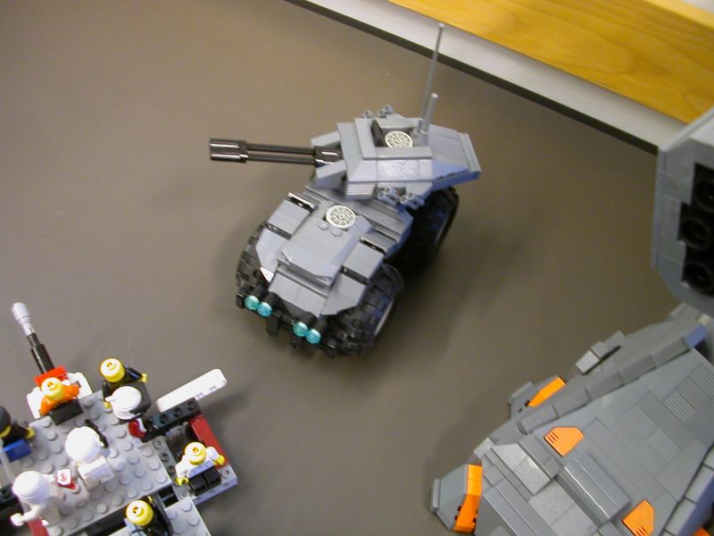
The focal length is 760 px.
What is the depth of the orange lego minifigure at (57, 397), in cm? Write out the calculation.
Edge pixels: (39, 408), (79, 388)
Actual size ≈ 2.2 cm
Size in pixels = √((79 - 39)² + (408 - 388)²) = 45 px
Distance from the camera = focal length × actual size / size in pixels = 760 × 2.2 / 45 = 37.2 cm
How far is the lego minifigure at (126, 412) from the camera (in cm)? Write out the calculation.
Edge pixels: (115, 389), (145, 437)
Actual size ≈ 2.7 cm
Size in pixels = √((145 - 115)² + (437 - 389)²) = 57 px
Distance from the camera = focal length × actual size / size in pixels = 760 × 2.7 / 57 = 36.0 cm
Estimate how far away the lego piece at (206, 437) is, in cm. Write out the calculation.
Edge pixels: (195, 416), (222, 466)
Actual size ≈ 2.9 cm
Size in pixels = √((222 - 195)² + (466 - 416)²) = 57 px
Distance from the camera = focal length × actual size / size in pixels = 760 × 2.9 / 57 = 38.7 cm
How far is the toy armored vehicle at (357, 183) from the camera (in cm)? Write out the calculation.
Edge pixels: (236, 291), (481, 170)
Actual size ≈ 14.9 cm
Size in pixels = √((481 - 236)² + (291 - 170)²) = 273 px
Distance from the camera = focal length × actual size / size in pixels = 760 × 14.9 / 273 = 41.5 cm
